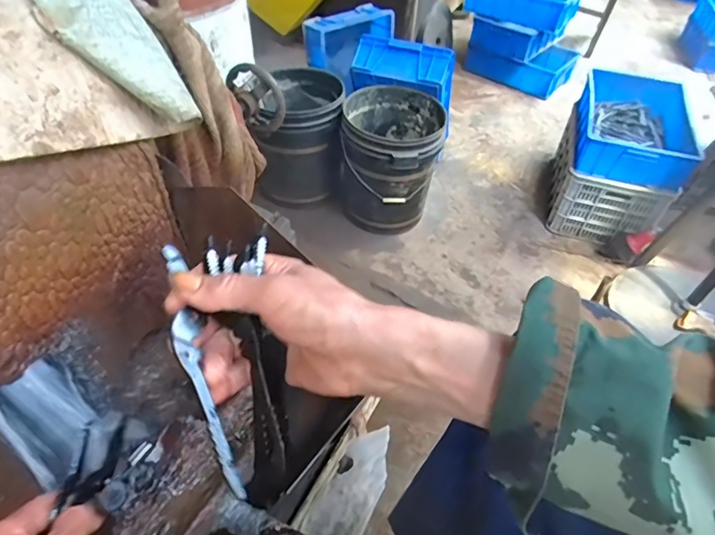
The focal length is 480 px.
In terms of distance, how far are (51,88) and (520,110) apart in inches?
104.60

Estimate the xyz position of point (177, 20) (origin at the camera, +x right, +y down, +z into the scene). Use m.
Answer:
(-0.190, -0.261, 0.510)

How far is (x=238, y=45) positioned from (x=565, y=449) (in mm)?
1860

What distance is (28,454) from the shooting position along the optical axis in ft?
1.467

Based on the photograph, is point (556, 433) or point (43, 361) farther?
point (43, 361)

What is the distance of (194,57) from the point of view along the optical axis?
21.61 inches

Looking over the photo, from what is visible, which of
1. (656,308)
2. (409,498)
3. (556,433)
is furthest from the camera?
(656,308)

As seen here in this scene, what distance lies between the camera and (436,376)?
288 mm

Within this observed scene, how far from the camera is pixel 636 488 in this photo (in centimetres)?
24.8

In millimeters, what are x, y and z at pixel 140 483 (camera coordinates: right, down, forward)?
(-164, 164, 367)

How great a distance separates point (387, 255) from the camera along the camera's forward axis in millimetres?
1814

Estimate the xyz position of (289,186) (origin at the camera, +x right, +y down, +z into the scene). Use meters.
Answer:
(-0.269, -0.323, 1.920)

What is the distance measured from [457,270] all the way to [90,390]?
1.420m

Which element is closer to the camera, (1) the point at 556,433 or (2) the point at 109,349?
(1) the point at 556,433

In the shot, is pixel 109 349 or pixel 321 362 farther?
pixel 109 349

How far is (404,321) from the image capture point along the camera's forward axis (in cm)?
28.6

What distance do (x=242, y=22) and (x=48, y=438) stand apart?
1.707 m

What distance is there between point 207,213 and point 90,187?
116 millimetres

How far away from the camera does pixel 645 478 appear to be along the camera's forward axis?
0.249 m

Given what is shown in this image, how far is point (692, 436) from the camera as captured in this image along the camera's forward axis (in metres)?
0.261

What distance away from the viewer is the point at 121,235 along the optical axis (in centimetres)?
52.0

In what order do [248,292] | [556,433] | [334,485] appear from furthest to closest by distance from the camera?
[334,485] → [248,292] → [556,433]

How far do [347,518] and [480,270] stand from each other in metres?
1.366
